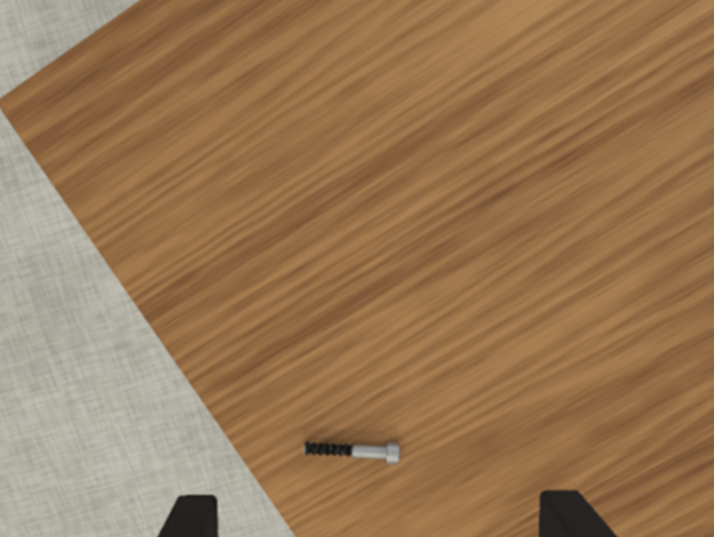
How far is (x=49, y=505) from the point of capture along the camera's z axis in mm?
346

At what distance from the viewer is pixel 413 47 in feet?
1.02

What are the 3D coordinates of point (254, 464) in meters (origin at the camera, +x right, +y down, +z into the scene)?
(-0.057, 0.108, 0.344)

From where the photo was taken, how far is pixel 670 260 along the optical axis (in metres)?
0.33

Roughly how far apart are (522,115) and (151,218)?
0.20 metres

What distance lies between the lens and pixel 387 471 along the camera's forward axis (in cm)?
34.5

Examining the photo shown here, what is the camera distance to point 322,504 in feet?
1.14

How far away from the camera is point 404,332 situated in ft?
1.09

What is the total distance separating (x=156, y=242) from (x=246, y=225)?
1.91 inches

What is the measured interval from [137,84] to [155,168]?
4.2 cm

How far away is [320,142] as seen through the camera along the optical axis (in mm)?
317

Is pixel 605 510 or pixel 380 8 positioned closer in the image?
pixel 380 8

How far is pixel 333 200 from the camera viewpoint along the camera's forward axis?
32.2cm

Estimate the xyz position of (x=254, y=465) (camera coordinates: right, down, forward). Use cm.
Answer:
(-5.7, 10.9, 34.4)

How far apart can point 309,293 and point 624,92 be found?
187mm
